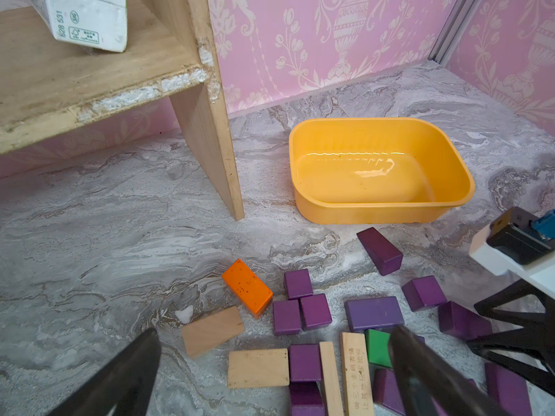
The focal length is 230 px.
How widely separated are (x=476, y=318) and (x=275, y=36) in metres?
0.511

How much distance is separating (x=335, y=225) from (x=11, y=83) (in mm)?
349

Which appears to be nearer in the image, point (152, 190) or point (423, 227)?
point (423, 227)

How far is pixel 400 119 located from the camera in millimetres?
380

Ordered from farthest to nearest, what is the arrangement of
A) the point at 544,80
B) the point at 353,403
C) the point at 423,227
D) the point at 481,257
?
the point at 544,80 > the point at 423,227 > the point at 353,403 > the point at 481,257

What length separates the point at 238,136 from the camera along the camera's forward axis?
45.2 cm

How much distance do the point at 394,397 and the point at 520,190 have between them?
39.0 cm

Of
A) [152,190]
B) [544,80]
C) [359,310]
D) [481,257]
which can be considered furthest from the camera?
[544,80]

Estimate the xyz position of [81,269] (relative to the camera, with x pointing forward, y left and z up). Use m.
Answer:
(0.309, 0.261, -0.076)

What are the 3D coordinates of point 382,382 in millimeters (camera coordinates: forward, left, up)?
(231, -102, -159)

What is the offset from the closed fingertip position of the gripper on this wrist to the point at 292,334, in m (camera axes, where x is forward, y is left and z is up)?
(0.169, -0.018, -0.084)

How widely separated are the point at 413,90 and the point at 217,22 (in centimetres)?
44.9

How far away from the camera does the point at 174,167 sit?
40.7 cm

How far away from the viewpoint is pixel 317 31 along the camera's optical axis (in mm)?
466

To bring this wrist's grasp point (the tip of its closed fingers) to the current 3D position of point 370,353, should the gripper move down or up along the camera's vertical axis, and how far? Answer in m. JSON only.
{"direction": "down", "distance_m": 0.096}

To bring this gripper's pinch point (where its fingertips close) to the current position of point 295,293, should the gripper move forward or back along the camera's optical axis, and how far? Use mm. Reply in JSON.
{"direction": "forward", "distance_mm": 173}

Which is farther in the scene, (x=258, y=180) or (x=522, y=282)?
(x=258, y=180)

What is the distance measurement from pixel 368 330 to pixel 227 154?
24.0 centimetres

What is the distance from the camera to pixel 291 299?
0.880ft

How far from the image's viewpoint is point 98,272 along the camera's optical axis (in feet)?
1.008

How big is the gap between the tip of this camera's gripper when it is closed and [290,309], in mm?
174

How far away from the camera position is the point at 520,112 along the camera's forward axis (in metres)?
0.553

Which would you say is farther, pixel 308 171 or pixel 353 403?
pixel 308 171

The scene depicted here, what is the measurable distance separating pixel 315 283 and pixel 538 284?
0.199 metres

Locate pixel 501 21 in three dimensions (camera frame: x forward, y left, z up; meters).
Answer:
(0.528, -0.509, 0.397)

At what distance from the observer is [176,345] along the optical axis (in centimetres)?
26.6

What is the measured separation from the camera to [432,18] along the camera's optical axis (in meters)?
0.570
